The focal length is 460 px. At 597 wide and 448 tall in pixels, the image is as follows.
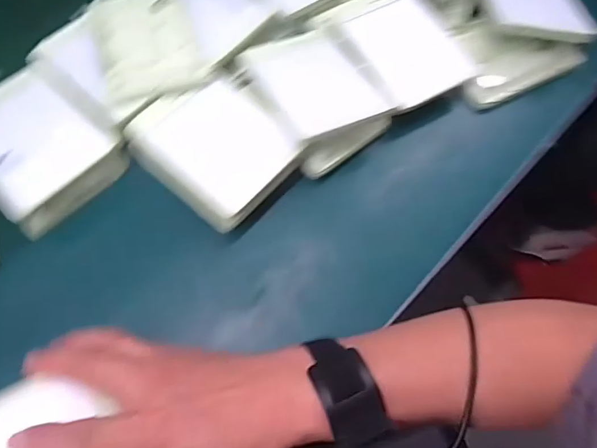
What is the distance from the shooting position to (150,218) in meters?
0.413

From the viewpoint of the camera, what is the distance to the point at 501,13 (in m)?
0.523

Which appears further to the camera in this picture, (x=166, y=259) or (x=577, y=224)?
(x=577, y=224)

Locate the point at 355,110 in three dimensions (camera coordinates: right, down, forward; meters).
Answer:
(0.051, -0.104, 0.412)

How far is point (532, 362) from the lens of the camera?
291 millimetres

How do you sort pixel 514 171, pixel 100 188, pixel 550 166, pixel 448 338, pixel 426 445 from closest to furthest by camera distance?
pixel 426 445
pixel 448 338
pixel 100 188
pixel 514 171
pixel 550 166

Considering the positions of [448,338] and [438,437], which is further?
[448,338]

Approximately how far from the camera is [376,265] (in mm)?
428

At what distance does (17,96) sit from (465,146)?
43.5 centimetres

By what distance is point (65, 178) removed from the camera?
14.88 inches

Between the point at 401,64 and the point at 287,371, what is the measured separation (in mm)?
317

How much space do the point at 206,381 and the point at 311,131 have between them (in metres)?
0.222

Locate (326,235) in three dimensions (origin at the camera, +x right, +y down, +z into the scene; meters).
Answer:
(0.025, 0.010, 0.423)

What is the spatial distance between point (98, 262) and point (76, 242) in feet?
0.092

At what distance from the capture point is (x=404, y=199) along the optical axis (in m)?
0.449

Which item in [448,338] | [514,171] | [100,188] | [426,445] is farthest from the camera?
[514,171]

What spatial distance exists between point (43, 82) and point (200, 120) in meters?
0.158

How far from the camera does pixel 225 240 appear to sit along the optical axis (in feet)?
1.350

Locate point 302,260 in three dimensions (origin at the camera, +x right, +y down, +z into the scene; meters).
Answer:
(0.003, 0.031, 0.414)

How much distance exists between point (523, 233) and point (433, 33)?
0.655 meters

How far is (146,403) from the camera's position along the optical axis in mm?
270

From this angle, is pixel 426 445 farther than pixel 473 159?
No

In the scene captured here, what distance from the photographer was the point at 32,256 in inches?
15.53
